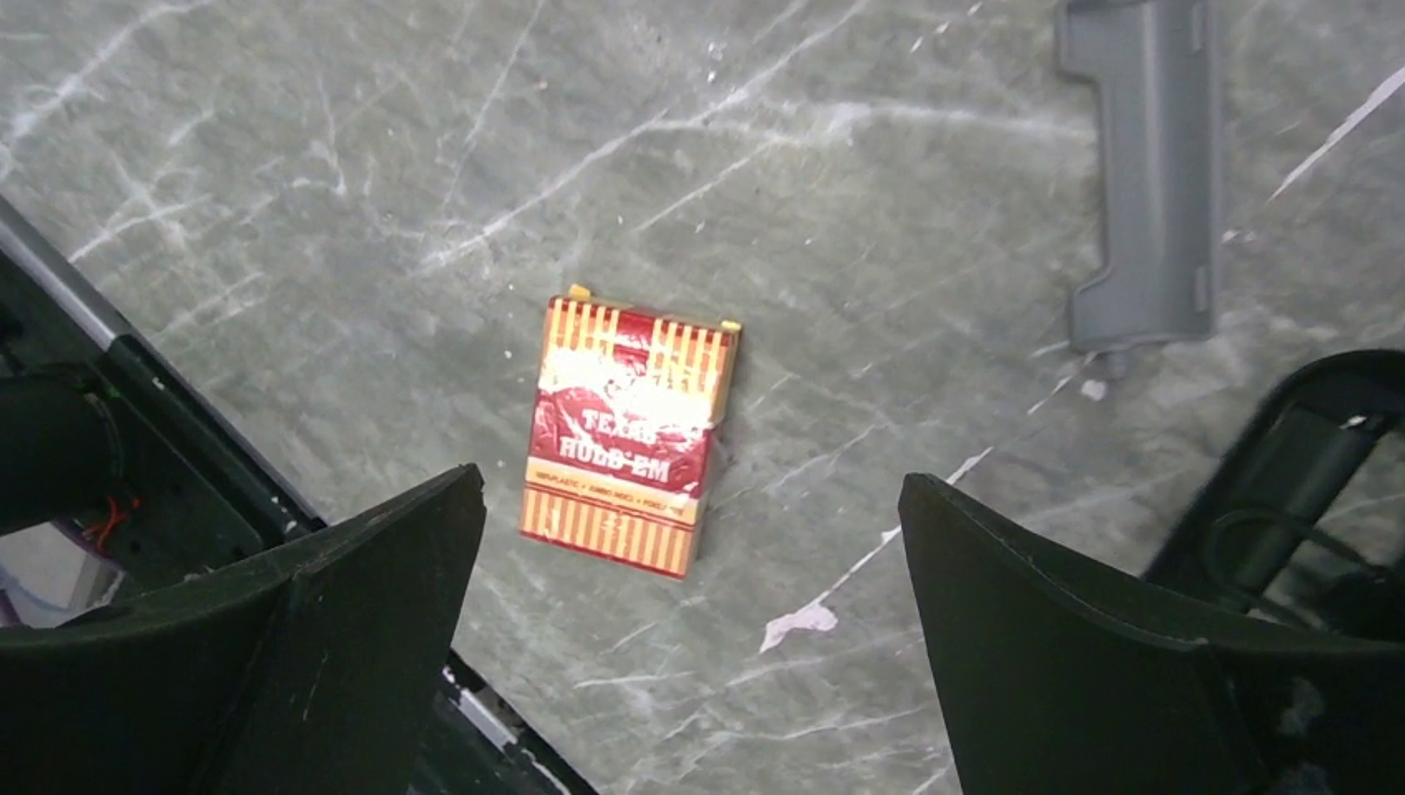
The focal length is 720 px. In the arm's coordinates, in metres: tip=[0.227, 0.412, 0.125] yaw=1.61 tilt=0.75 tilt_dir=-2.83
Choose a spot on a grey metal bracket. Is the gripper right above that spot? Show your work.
Grey metal bracket: pixel (1139, 48)
Where the gripper would land: (777, 397)
Error right in the image ≈ 0.106 m
Error up in the image ≈ 0.110 m
Image right, in the arm's axes = (cos(yaw), sin(yaw)) = (cos(1.61), sin(1.61)) = (-0.039, 0.999)
Image up, in the arm's axes = (-sin(yaw), cos(yaw)) = (-0.999, -0.039)
Move = error right × image right + error up × image up = 0.106 × (-0.039, 0.999) + 0.110 × (-0.999, -0.039) = (-0.114, 0.102) m
Target = tip + move = (0.227, 0.412) + (-0.114, 0.102) = (0.113, 0.514) m
Length of the move = √((-0.114)² + 0.102²) = 0.153 m
Lined up (within 0.02 m)? 0.153 ≥ 0.02, so no
